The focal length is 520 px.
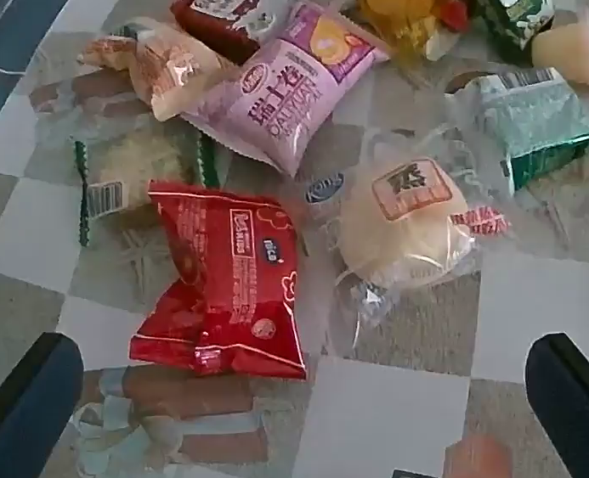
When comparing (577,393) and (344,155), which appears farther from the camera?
(344,155)

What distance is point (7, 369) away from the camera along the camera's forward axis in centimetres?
23.9

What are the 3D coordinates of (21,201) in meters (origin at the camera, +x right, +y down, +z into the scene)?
(-0.163, -0.019, 0.282)

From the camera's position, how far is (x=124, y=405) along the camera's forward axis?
226 mm

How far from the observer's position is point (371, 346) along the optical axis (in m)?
0.226

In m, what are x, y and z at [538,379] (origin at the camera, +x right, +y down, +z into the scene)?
(0.050, 0.030, 0.098)

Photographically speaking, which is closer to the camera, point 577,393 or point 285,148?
point 577,393

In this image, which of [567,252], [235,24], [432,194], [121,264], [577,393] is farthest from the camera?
[235,24]

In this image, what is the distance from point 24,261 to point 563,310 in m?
0.279

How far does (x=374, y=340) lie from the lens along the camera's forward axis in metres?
0.227

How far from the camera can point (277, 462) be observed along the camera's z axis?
20.8cm

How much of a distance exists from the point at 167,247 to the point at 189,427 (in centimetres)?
9.0

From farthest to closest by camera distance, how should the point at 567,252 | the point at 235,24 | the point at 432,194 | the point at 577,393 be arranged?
1. the point at 235,24
2. the point at 567,252
3. the point at 432,194
4. the point at 577,393

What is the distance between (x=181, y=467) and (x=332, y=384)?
0.250 ft

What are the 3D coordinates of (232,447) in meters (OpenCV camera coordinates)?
(-0.027, 0.090, 0.213)

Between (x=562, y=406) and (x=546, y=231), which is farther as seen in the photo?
(x=546, y=231)

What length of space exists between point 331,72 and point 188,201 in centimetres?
10.2

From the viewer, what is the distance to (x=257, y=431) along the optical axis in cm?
21.5

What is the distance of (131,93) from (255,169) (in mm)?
103

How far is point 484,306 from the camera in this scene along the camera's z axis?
22.6 cm

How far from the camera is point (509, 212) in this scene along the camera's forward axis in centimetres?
24.4

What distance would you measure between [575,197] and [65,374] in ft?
0.800

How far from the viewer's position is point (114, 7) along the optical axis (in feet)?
1.138
